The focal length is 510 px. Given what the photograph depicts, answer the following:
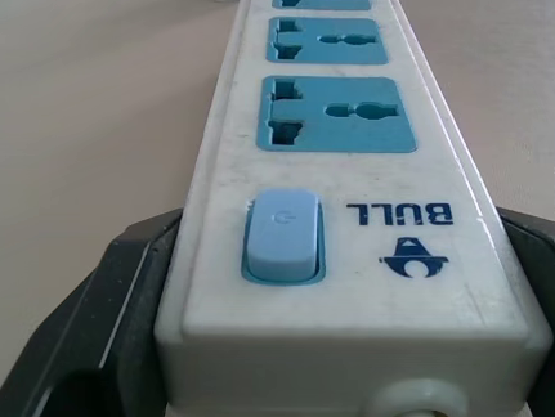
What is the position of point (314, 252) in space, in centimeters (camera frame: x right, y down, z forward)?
(0.5, 0.6, 7.5)

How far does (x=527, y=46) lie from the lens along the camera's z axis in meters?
0.209

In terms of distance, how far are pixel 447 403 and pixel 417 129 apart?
0.187 ft

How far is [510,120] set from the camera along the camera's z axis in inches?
6.68

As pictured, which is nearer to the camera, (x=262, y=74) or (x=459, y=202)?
(x=459, y=202)

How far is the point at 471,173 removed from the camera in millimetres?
95

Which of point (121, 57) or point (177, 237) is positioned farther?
point (121, 57)

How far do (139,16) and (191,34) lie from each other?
4.5 cm

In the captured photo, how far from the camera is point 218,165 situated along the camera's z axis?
98 mm

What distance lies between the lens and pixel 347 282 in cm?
7.5

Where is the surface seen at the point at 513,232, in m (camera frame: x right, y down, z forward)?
(0.039, 0.004, 0.084)

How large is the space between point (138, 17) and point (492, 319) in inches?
10.17

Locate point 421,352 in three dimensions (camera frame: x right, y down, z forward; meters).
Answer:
(0.020, 0.020, 0.070)

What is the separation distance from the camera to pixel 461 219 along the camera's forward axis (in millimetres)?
84

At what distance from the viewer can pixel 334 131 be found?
107 millimetres

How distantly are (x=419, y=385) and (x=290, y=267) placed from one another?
0.025m

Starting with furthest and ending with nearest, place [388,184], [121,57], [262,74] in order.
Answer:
1. [121,57]
2. [262,74]
3. [388,184]

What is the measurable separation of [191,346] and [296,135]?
5.6cm

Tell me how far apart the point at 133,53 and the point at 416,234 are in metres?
0.195

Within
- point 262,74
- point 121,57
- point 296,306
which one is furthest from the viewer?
point 121,57

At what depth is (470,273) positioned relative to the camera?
0.248ft

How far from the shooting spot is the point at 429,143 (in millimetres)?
103
